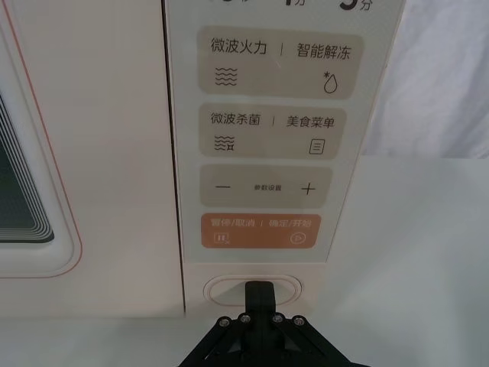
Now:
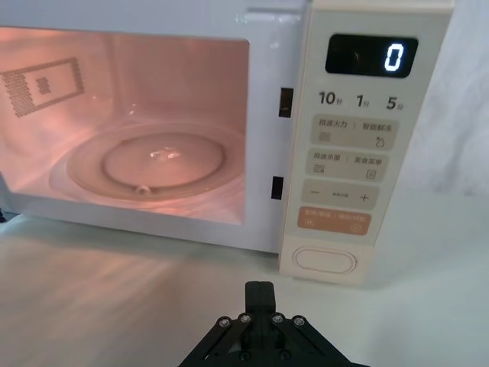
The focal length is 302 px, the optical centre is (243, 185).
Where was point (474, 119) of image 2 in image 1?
[391, 72]
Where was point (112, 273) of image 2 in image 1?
out of view
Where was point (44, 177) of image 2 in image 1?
out of view
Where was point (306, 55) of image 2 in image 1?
out of view
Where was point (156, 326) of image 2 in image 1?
out of view
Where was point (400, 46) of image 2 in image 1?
out of view
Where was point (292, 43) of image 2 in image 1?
out of view
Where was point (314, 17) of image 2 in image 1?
out of view
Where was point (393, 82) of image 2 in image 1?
out of view
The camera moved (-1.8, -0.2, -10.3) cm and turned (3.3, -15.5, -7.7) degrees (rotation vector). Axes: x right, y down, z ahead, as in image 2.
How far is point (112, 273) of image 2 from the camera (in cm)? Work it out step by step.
Match in image 1: out of view, so can't triangulate
Depth ≈ 34.0 cm
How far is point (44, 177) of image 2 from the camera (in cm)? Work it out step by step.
Match in image 1: out of view, so can't triangulate
Depth ≈ 36.5 cm
